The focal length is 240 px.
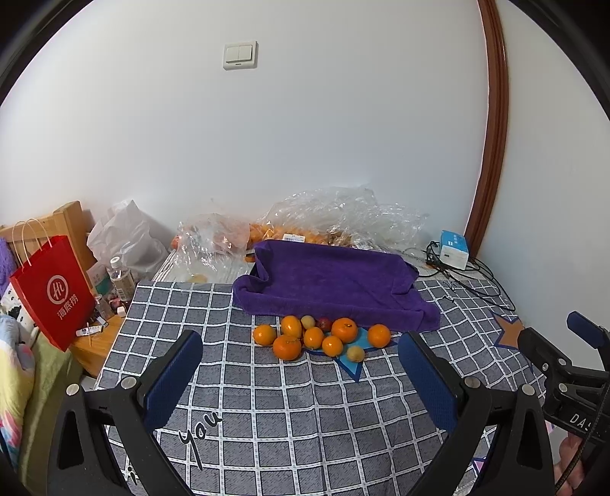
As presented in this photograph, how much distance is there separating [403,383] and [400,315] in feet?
0.403

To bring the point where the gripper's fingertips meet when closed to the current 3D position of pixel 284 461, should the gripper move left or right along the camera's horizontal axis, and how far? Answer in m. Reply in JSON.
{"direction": "left", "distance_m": 0.020}

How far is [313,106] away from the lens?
50.8 centimetres

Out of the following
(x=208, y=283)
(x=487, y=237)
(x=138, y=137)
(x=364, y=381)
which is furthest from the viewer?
(x=487, y=237)

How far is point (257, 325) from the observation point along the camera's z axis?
1.260 feet

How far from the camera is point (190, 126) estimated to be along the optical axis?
1.669 feet

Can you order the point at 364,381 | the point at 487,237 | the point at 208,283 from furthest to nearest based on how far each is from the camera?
the point at 487,237 > the point at 208,283 > the point at 364,381

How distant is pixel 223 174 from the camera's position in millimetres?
594

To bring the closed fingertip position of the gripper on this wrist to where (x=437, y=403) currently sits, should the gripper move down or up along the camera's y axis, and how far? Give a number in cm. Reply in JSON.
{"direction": "down", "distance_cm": 1.7}

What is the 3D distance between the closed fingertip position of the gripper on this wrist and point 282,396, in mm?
202

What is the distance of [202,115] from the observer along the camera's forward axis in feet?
1.632

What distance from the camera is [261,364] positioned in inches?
12.58

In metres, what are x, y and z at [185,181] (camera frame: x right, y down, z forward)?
(-0.338, -0.241, 0.594)

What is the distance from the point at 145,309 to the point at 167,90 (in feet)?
1.909

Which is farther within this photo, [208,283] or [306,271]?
[306,271]

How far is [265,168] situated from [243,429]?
0.590m

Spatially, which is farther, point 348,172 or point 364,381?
point 348,172

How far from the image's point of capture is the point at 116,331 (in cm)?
49.8

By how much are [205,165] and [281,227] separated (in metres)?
0.283

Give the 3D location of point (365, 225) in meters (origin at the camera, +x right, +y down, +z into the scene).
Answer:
(0.172, -0.104, 0.609)

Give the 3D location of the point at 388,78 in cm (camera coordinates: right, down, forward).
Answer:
(23.6, -50.9, 45.7)

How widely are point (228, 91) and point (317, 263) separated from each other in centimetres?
50.8

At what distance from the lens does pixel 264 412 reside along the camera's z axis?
0.249m

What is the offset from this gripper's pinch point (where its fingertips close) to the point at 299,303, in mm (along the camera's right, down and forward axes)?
(-4, 29, 255)

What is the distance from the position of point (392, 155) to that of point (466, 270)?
1.336 ft

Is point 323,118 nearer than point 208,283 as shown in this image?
No

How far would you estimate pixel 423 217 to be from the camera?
1.915 feet
